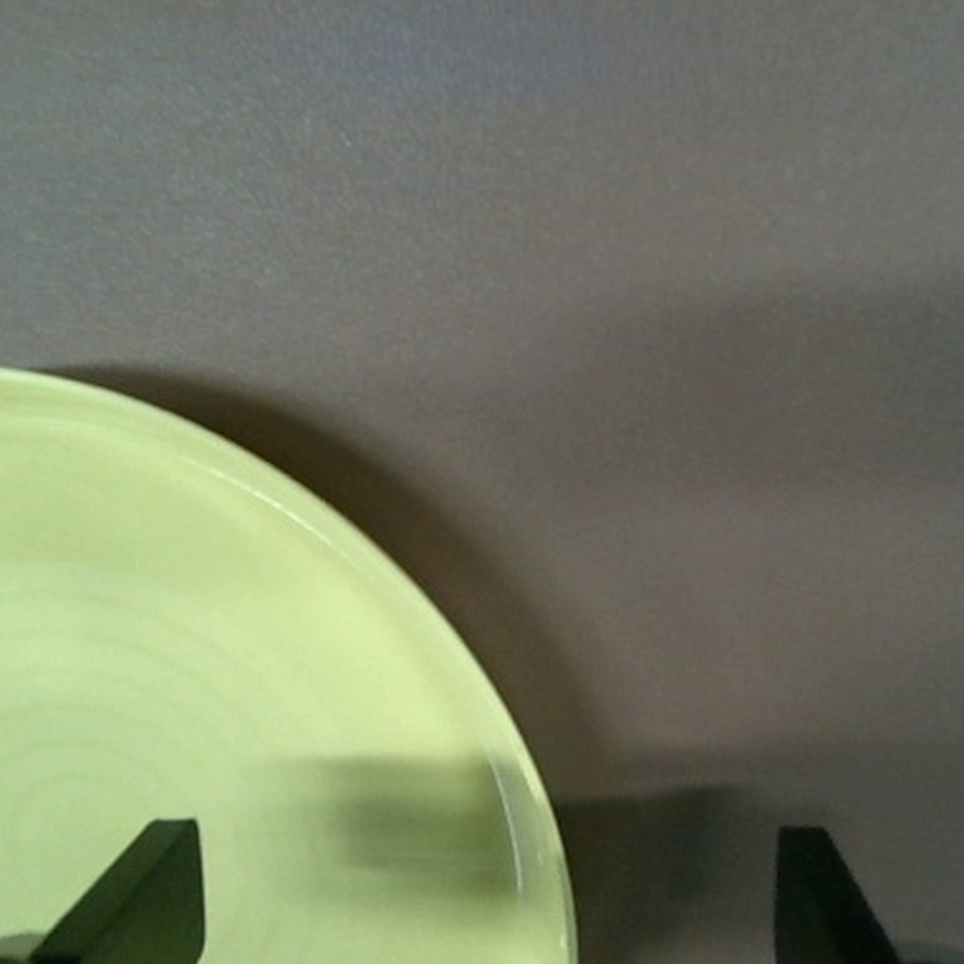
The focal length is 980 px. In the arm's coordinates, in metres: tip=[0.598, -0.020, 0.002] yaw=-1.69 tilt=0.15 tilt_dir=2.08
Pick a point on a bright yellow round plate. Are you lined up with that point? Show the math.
Bright yellow round plate: pixel (56, 619)
Spot straight below the gripper: (500, 851)
Error right in the image: about -0.076 m
Error up in the image: about 0.038 m
Image right, in the arm's axes = (cos(yaw), sin(yaw)) = (cos(-1.69), sin(-1.69)) = (-0.119, -0.993)
Image up, in the arm's axes = (-sin(yaw), cos(yaw)) = (0.993, -0.119)
Move = error right * image right + error up * image up = -0.076 * (-0.119, -0.993) + 0.038 * (0.993, -0.119) = (0.047, 0.071) m
New position = tip + move = (0.598, -0.020) + (0.047, 0.071) = (0.645, 0.051) m
Distance to move = sqrt(0.047^2 + 0.071^2) = 0.085 m
Lined up (within 0.02 m)? 0.085 >= 0.02, so no
